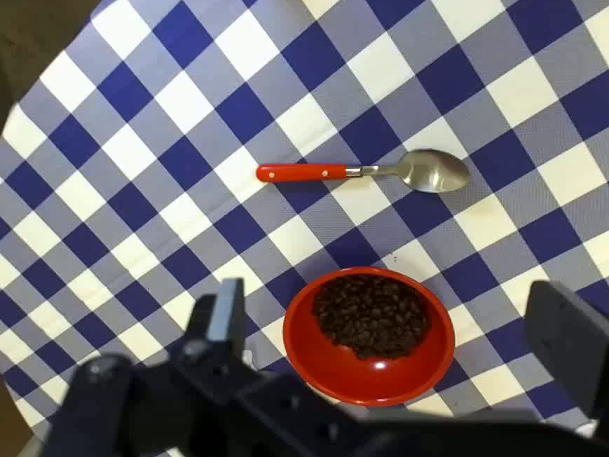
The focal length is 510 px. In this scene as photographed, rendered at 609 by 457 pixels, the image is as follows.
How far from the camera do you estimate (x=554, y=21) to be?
1.339ft

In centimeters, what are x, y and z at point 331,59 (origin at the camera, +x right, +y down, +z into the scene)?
(2.3, -14.5, 44.4)

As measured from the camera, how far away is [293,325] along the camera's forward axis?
0.512 metres

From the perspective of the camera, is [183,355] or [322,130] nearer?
[183,355]

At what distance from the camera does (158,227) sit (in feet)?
1.775

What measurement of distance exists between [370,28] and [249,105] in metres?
0.124

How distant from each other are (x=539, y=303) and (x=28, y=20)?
1387mm

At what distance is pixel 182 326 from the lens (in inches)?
23.30

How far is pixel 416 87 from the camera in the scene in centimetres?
44.4

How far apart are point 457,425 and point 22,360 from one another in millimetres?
705

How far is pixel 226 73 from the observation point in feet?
1.515

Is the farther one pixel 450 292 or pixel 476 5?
pixel 450 292

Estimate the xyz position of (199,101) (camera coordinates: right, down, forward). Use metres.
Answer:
(-0.098, -0.118, 0.476)

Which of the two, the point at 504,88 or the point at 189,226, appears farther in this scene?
the point at 189,226

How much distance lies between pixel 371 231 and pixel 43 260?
378 millimetres

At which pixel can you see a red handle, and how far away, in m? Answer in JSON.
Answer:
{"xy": [304, 172], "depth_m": 0.480}

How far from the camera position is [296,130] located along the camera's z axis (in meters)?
0.475

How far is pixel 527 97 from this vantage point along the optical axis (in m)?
0.433
